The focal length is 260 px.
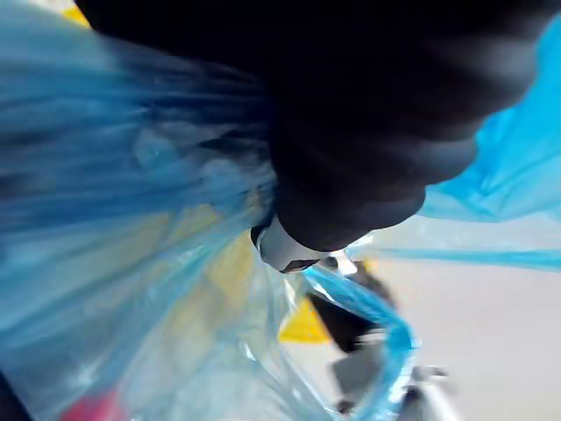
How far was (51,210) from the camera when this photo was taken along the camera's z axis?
112mm

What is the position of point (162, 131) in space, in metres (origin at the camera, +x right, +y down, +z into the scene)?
(-0.050, -0.036, 0.108)

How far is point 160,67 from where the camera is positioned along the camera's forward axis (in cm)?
9.2

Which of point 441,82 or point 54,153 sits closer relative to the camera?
point 441,82

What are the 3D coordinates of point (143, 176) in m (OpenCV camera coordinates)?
(-0.063, -0.019, 0.117)

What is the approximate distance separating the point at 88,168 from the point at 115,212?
2.2cm

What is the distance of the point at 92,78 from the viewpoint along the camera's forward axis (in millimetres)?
97

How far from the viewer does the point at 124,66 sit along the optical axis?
9.4 cm

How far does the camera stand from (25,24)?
0.090m

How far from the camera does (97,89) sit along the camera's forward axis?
9.9cm

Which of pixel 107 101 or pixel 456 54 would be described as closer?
pixel 456 54

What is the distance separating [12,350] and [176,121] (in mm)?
115

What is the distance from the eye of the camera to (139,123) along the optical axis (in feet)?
0.349

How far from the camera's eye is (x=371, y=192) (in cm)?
6.6

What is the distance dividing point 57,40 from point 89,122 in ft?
0.093

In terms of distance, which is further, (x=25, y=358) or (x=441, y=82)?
(x=25, y=358)

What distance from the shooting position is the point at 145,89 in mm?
98

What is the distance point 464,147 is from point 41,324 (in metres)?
0.167

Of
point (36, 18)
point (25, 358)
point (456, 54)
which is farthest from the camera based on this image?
point (25, 358)

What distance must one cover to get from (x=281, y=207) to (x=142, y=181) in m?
0.069

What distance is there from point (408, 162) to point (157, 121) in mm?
96

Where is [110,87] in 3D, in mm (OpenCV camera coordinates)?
(-66, -49, 99)

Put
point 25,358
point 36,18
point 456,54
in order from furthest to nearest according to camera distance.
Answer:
1. point 25,358
2. point 36,18
3. point 456,54
